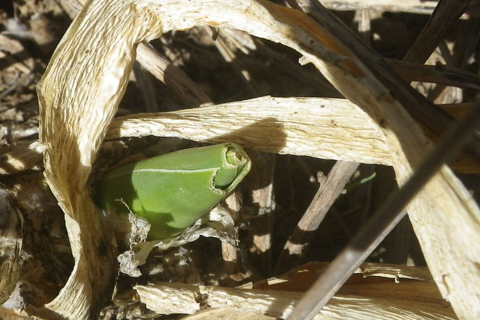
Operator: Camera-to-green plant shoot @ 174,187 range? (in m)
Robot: It's 0.159 meters away.
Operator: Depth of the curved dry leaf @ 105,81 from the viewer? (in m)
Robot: 0.162 meters.
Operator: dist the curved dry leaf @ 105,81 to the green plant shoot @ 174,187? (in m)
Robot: Around 0.032 meters, point to point.
